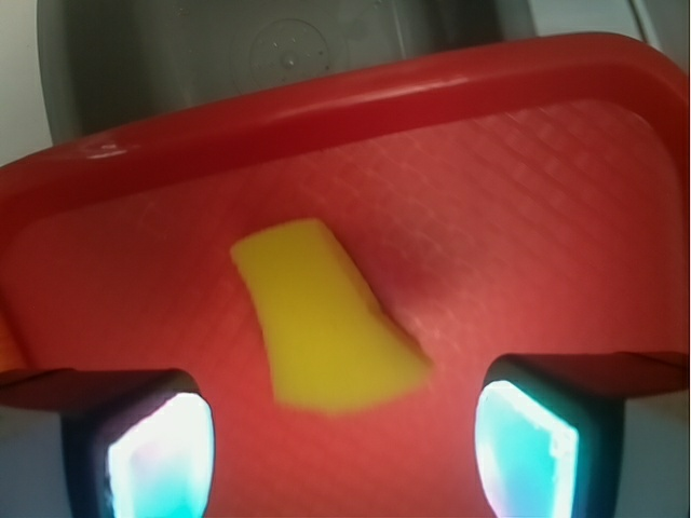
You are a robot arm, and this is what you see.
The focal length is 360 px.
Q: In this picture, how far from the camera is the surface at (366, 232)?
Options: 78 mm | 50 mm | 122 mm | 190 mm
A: 122 mm
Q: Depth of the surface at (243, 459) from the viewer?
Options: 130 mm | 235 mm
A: 130 mm
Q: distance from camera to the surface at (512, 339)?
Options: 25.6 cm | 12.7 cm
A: 12.7 cm
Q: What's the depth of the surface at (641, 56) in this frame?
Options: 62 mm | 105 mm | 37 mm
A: 105 mm
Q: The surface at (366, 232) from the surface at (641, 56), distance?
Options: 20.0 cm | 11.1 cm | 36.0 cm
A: 11.1 cm
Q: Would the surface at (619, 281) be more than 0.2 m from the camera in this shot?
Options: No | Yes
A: No
